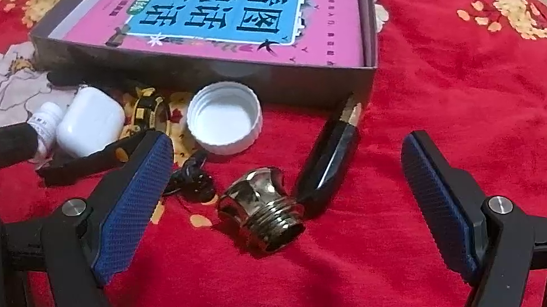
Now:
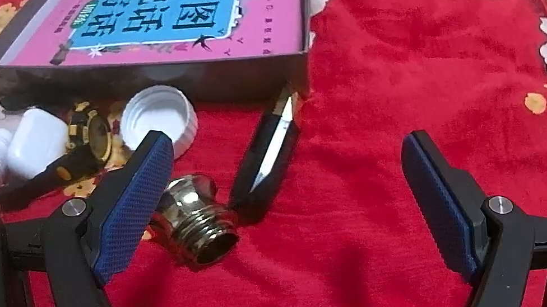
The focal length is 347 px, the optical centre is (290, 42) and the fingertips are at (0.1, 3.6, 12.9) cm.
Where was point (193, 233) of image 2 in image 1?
[268, 222]
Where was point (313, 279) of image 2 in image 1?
[367, 271]
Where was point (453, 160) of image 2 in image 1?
[489, 177]
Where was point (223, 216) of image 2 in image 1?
[296, 208]
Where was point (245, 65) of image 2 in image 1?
[310, 73]
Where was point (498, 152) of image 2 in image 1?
[526, 175]
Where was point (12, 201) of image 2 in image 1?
[59, 176]
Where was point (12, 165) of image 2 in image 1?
[62, 140]
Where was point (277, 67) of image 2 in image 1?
[341, 78]
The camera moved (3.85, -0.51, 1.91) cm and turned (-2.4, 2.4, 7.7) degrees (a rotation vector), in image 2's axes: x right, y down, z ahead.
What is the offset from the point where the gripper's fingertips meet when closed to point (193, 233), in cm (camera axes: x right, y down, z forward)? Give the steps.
Match in image 1: (268, 222)
Lens distortion: too large to triangulate
Depth by eye ≈ 13.5 cm
Right of the camera ≈ -4.4 cm
Down from the camera ≈ 8.7 cm
From the fingertips = (right, down, depth) - fingertips = (-4.4, 8.7, 13.5) - (0.1, 3.6, 12.9) = (-4.5, 5.1, 0.6) cm
Is that point where the fingertips would close? no
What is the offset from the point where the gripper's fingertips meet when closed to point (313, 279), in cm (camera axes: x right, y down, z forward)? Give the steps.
Match in image 1: (367, 271)
Lens distortion: too large to triangulate
Depth by eye ≈ 13.5 cm
Right of the camera ≈ 1.1 cm
Down from the camera ≈ 11.2 cm
From the fingertips = (right, down, depth) - fingertips = (1.1, 11.2, 13.5) - (0.1, 3.6, 12.9) = (1.0, 7.6, 0.6) cm
Is that point where the fingertips would close? no
